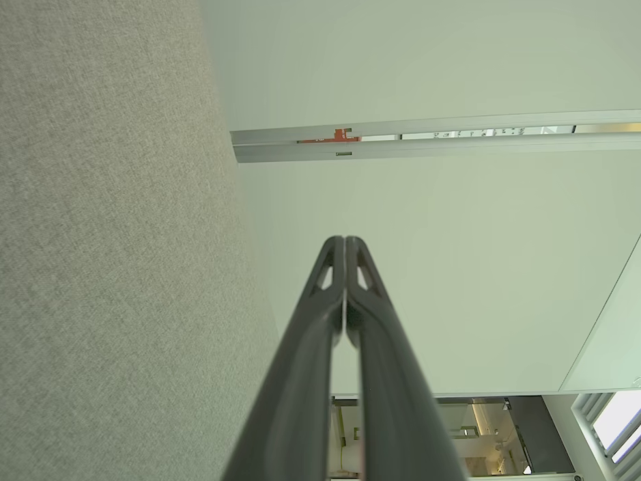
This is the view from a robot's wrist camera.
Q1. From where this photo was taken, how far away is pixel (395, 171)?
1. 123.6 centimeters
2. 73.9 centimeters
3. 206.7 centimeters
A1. 2

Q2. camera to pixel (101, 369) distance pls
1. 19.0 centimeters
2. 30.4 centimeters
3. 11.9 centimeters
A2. 1

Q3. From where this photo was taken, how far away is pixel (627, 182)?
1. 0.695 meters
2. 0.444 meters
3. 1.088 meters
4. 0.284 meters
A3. 1

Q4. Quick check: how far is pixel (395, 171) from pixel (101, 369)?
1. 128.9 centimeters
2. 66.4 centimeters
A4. 2

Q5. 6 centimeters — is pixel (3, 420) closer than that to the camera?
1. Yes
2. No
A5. 2

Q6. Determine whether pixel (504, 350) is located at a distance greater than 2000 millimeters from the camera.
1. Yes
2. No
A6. 2

